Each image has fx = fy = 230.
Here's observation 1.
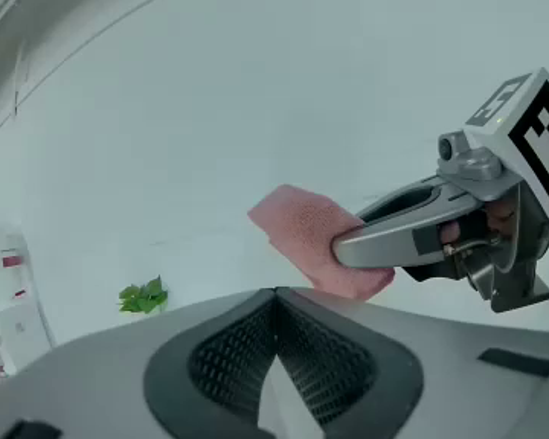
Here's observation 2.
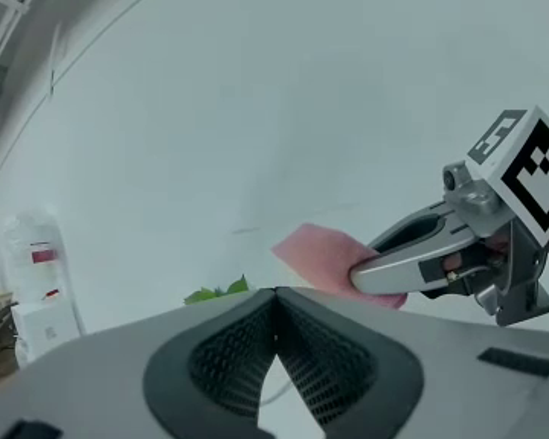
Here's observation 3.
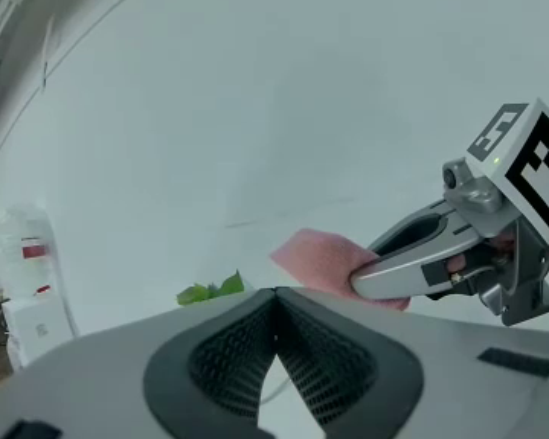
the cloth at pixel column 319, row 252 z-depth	19.3 centimetres
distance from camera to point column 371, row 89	44.2 centimetres
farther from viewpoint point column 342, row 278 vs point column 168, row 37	point column 168, row 37
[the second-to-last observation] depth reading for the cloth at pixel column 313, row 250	20.7 centimetres
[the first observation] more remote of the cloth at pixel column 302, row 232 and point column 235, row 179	point column 235, row 179
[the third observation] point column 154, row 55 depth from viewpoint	61.2 centimetres
